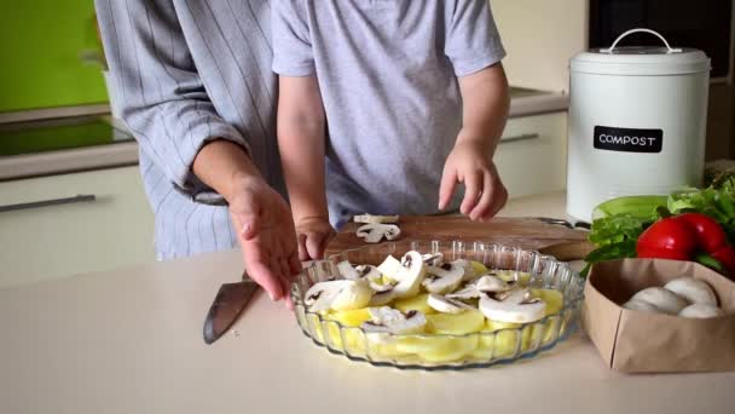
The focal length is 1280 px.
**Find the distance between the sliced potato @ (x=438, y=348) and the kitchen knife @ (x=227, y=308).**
292 mm

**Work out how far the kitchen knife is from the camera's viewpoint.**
1364 mm

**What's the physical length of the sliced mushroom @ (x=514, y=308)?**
61 mm

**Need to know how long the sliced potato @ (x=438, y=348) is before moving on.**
73 mm

